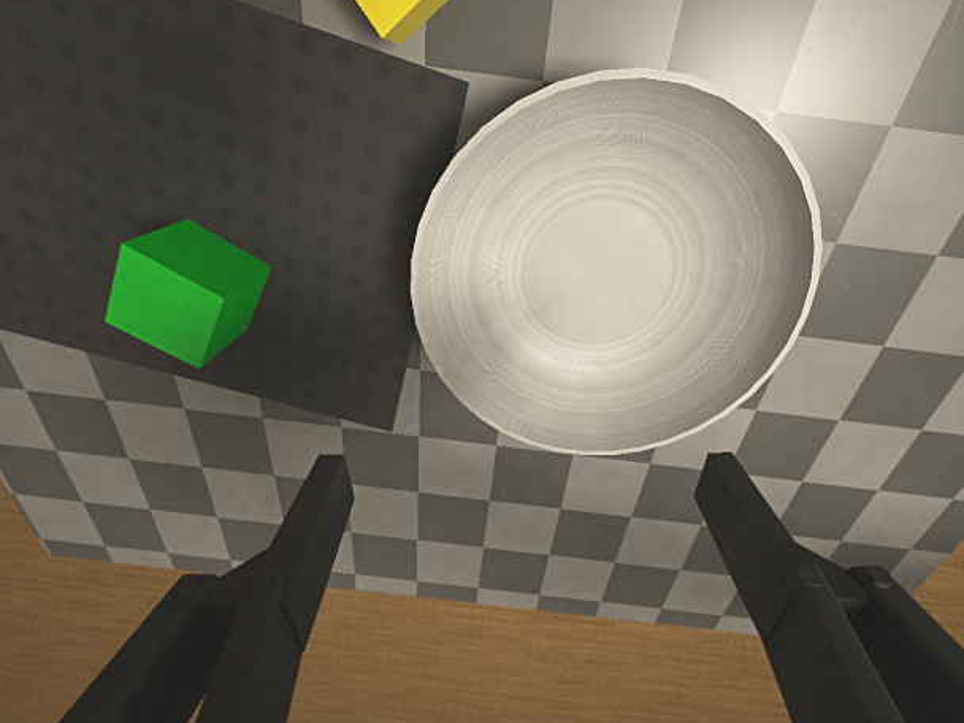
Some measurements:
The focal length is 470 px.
how far in front of the tool tip is the bowl @ (x=615, y=262), along the approach Estimated 13.3 cm.
I need to line up with the bowl @ (x=615, y=262). How far sideways? Roughly 5.3 cm to the right.
how much further does the gripper need to advance to be level with the cube @ (x=184, y=290) It's 10.6 cm.
